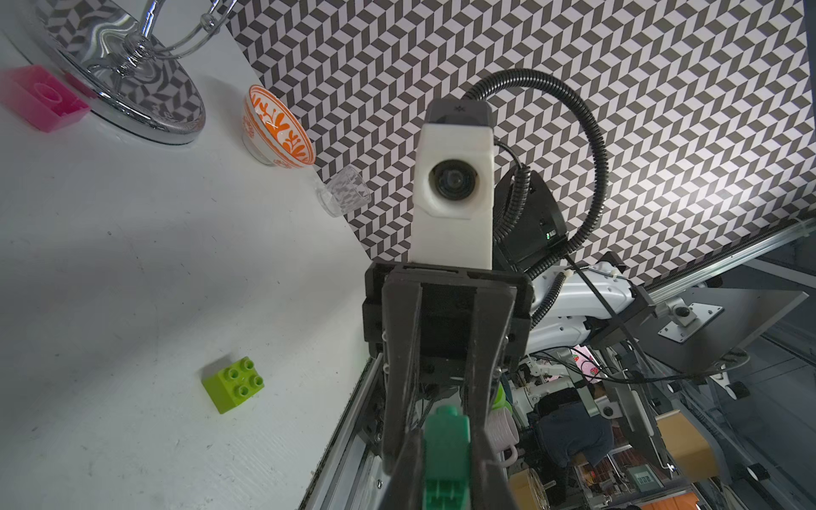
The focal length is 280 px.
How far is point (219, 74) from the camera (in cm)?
44.2
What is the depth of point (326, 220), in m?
0.567
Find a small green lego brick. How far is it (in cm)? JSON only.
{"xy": [236, 383], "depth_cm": 24.7}
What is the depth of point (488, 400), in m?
0.118
